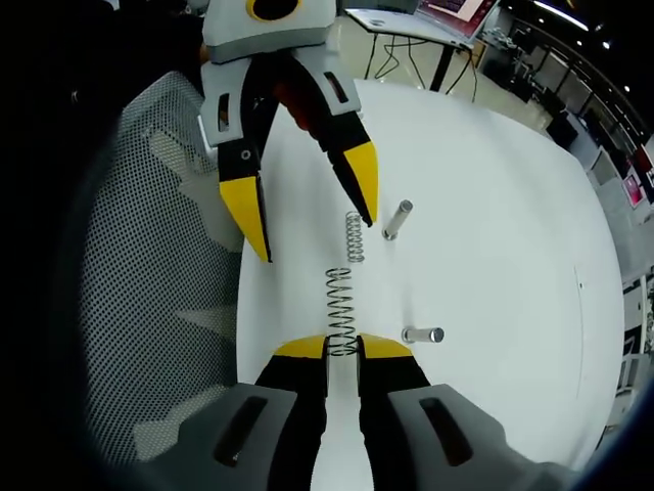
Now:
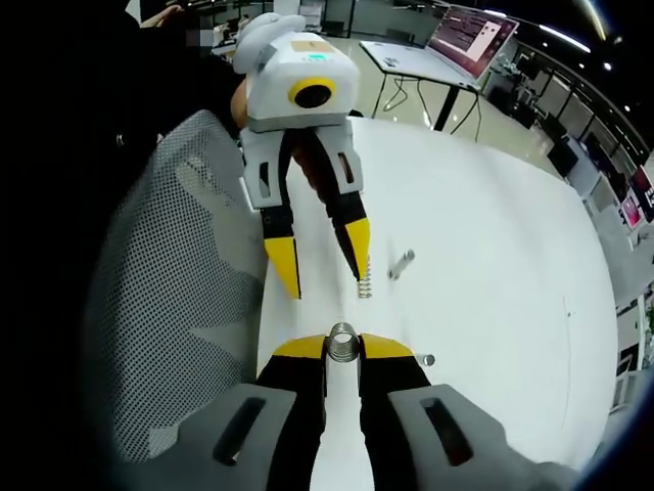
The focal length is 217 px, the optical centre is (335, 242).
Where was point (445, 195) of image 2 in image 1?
[443, 151]
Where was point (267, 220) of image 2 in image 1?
[223, 158]
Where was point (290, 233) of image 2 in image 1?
[253, 173]
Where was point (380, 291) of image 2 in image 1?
[374, 253]
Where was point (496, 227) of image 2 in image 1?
[500, 187]
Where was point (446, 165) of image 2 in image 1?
[443, 122]
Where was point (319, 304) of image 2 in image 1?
[304, 270]
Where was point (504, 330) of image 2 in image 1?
[516, 299]
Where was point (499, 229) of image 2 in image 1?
[504, 189]
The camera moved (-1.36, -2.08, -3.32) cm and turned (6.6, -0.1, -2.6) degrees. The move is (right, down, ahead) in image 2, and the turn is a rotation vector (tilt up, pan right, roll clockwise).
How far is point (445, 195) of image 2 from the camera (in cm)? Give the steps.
In image 1: (443, 151)
Lens distortion: too large to triangulate
Estimated depth ≈ 34.3 cm
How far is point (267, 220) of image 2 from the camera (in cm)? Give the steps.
In image 1: (223, 158)
Lens distortion: too large to triangulate
Estimated depth ≈ 14.3 cm
